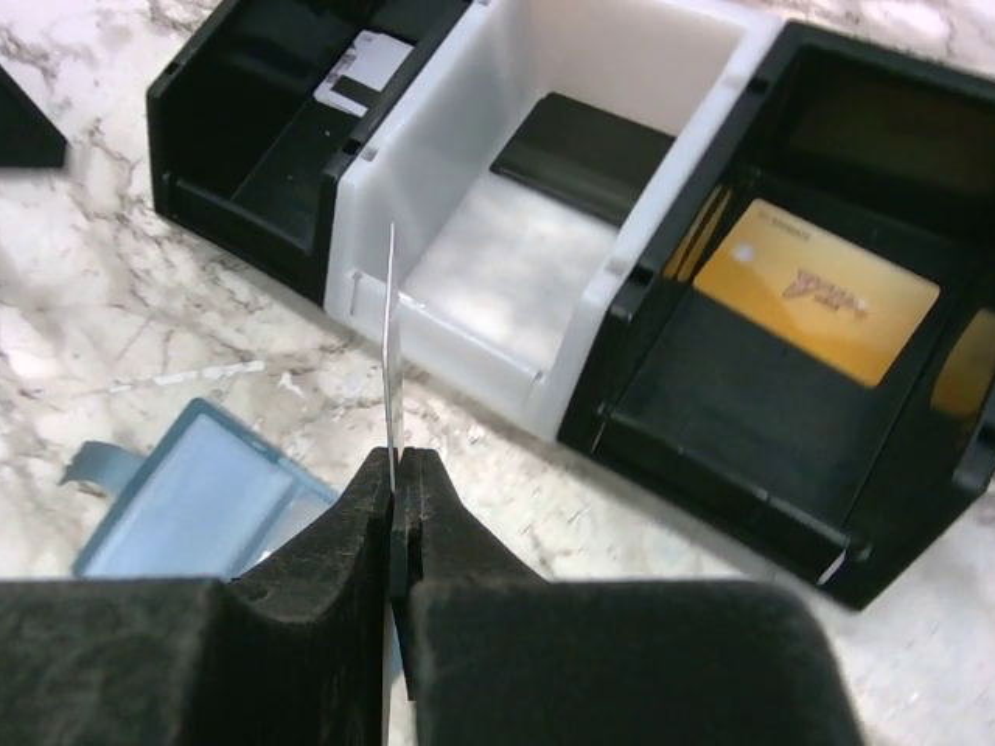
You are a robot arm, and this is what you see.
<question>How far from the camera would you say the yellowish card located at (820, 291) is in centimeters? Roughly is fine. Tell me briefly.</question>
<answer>The camera sees the yellowish card located at (820, 291) at a depth of 29 cm.</answer>
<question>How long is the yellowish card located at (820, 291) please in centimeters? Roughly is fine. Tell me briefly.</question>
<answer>The object referred to as the yellowish card located at (820, 291) is roughly 9 cm long.</answer>
